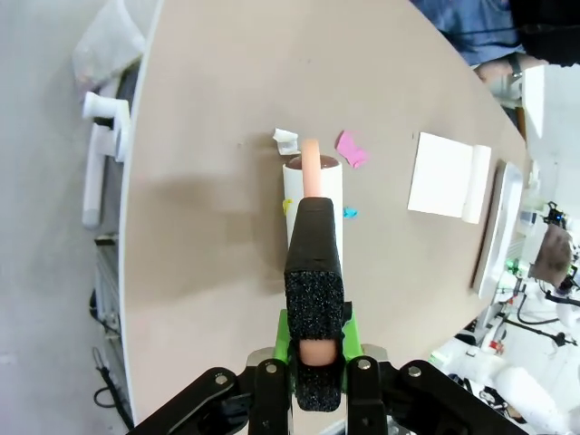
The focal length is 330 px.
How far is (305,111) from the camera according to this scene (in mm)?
265

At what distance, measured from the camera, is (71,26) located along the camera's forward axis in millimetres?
684

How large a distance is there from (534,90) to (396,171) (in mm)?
1157

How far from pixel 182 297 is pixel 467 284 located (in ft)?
2.300

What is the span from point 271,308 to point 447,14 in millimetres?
638

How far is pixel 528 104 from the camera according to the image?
3.046 feet

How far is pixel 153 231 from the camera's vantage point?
0.204 metres

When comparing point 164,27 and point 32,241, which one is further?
point 32,241

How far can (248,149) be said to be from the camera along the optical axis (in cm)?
23.8

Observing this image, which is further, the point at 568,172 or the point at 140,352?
the point at 568,172

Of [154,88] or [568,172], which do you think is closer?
[154,88]

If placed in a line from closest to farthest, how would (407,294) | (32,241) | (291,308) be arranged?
(291,308)
(407,294)
(32,241)

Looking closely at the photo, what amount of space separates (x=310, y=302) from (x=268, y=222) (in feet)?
0.535

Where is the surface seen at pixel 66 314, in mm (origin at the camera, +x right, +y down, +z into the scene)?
(-723, 296, 860)

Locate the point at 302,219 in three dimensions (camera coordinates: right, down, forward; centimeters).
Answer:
(0.5, -0.1, 14.6)

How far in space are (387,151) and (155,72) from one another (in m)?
0.261

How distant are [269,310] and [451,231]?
0.402 metres

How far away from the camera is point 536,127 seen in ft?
3.630

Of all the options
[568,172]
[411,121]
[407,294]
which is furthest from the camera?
[568,172]

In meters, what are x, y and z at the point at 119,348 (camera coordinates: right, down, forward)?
(-0.485, 0.356, 0.795)

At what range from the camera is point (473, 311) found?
0.839 m

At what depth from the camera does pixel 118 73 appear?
752 millimetres

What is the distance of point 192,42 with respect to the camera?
188 millimetres
